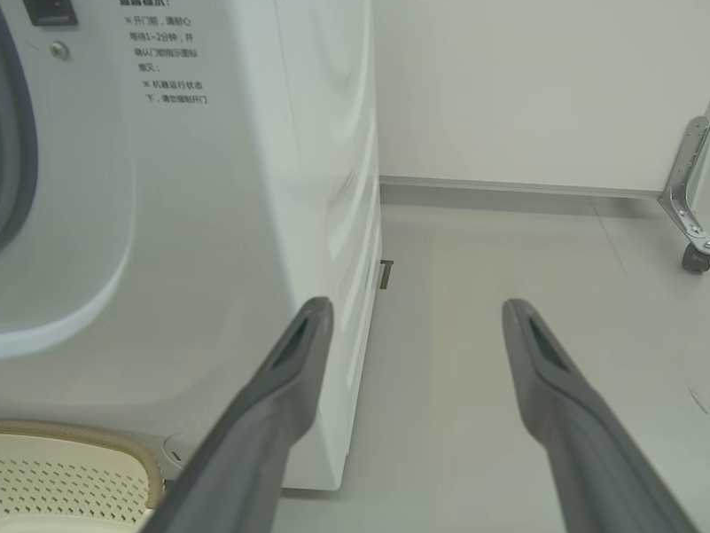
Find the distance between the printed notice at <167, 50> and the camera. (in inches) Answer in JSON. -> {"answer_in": 7.4}
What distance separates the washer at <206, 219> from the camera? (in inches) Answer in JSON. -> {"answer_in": 9.5}
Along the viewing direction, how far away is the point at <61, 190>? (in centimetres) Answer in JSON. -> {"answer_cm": 26.4}
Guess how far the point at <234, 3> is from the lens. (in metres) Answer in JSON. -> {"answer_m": 0.177}
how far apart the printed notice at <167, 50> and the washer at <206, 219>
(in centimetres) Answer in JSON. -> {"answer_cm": 8.4}
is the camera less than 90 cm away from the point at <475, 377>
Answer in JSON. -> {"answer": true}
